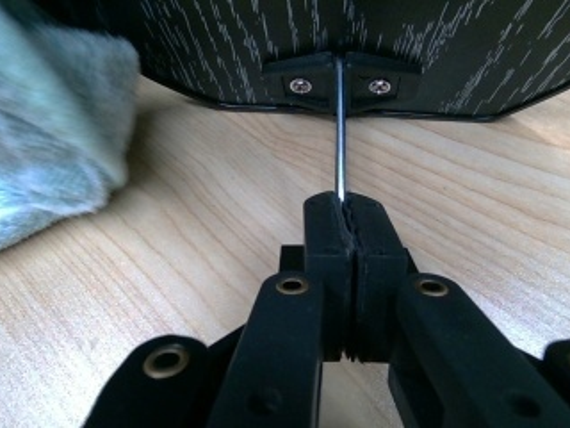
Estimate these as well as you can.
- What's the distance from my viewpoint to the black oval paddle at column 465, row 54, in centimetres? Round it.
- around 10 centimetres
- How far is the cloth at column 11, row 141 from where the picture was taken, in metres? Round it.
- around 0.10 metres
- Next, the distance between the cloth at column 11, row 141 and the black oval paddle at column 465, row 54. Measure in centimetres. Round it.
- around 12 centimetres
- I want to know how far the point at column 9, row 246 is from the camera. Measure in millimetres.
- around 122 millimetres
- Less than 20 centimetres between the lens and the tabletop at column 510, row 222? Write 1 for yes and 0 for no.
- 1
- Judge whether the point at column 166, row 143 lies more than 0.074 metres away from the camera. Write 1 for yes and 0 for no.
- 1
